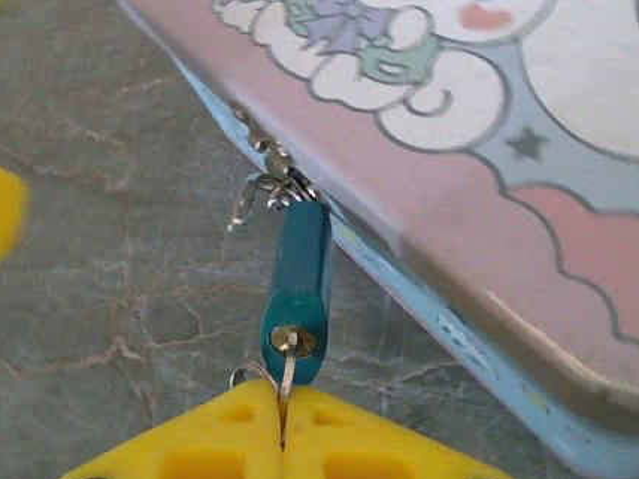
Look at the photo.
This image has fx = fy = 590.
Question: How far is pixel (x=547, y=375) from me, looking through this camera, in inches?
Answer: 3.0 inches

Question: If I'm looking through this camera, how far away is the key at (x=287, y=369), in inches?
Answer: 3.7 inches

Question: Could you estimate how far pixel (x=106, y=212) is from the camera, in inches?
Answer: 8.4 inches

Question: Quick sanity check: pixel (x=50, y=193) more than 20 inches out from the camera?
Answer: No

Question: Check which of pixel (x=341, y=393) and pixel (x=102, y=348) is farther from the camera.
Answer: Pixel (x=102, y=348)

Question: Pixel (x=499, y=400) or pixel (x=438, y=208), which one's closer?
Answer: Pixel (x=438, y=208)

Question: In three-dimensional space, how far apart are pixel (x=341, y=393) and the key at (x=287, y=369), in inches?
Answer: 2.5 inches

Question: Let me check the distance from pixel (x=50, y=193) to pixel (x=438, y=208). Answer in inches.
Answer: 7.6 inches

